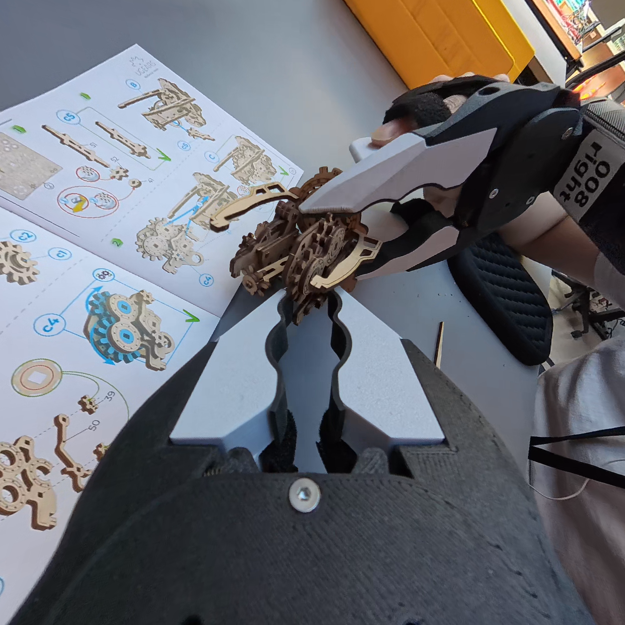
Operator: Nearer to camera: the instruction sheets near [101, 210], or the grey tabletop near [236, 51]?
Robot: the instruction sheets
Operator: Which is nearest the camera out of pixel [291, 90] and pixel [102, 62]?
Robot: pixel [102, 62]
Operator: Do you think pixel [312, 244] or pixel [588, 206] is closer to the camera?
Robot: pixel [312, 244]
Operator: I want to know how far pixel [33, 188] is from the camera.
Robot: about 12.9cm
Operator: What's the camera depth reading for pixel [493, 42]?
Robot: about 31.0cm
